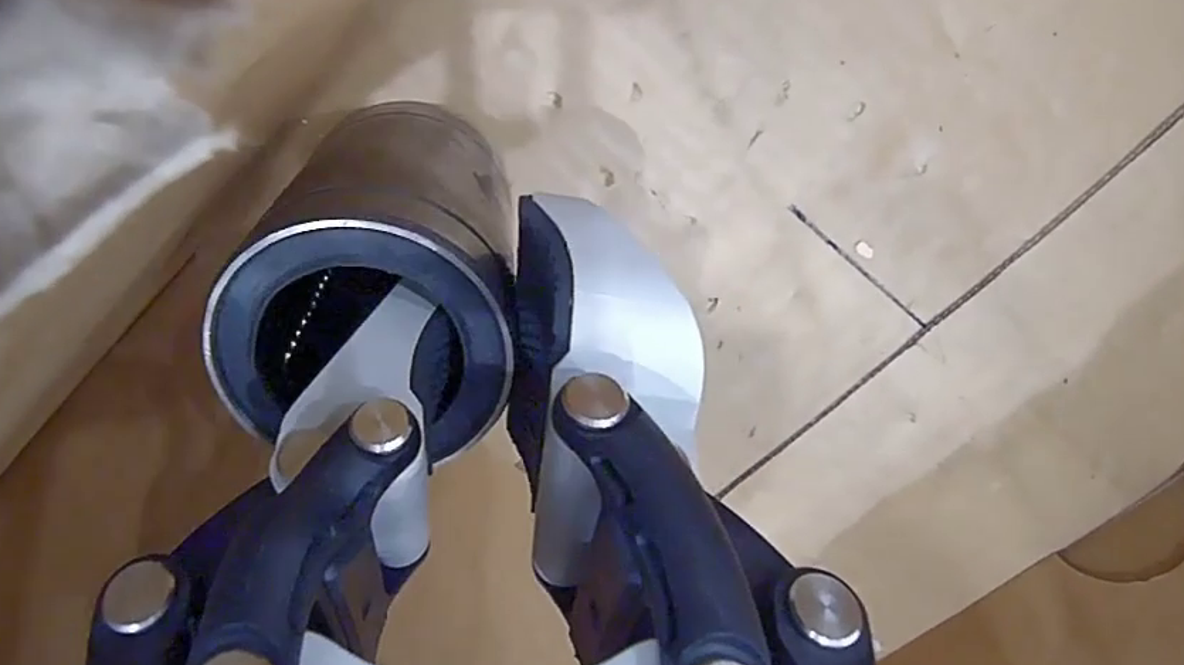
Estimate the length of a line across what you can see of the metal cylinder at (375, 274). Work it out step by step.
Actual size ≈ 4.2 cm
Endpoints: (235, 255), (509, 294)
Size in the image = √((509 - 235)² + (294 - 255)²) = 277 px
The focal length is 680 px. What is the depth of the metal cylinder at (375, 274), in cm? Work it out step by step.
Distance = focal length · actual size / size in the image = 680 · 4.2 / 277 = 10.3 cm
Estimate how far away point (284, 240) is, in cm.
10.4
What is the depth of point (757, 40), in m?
0.15
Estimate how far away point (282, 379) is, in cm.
11.7
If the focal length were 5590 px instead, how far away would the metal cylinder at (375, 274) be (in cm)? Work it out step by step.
Distance = focal length · actual size / size in the image = 5590 · 4.2 / 277 = 84.8 cm
